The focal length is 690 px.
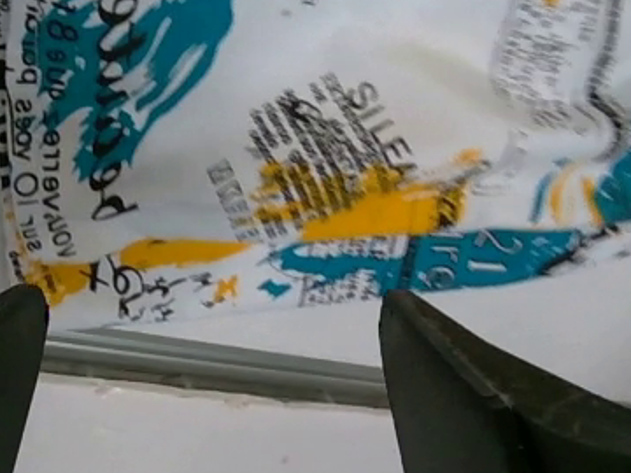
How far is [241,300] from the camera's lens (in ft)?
0.987

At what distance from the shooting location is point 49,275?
246 millimetres

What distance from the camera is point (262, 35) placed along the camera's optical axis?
0.707 ft

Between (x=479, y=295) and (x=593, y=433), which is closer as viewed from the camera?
(x=593, y=433)

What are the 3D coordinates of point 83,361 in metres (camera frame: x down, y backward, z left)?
(0.056, -0.297, 0.103)

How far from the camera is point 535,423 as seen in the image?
80 mm

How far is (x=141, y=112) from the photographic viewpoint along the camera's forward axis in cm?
21.6

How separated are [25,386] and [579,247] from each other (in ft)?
0.838

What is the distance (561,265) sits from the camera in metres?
0.329

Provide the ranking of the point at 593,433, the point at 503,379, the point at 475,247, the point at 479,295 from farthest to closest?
the point at 479,295
the point at 475,247
the point at 503,379
the point at 593,433

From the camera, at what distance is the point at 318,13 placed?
0.218 meters

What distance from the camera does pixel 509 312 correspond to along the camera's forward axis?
402 mm

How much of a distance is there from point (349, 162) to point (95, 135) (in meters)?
0.087

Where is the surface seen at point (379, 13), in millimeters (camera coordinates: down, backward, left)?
(-72, -224, -20)

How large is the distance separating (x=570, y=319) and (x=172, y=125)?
302 millimetres

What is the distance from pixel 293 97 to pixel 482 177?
0.079 m

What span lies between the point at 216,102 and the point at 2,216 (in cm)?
8.8

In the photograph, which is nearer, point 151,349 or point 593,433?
point 593,433

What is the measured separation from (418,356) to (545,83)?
169 millimetres

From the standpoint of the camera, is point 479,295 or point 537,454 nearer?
point 537,454

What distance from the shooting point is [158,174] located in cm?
23.2

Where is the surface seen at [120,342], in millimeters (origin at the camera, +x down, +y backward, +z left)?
(47, -299, 87)

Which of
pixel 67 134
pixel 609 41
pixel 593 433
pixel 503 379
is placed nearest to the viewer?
pixel 593 433
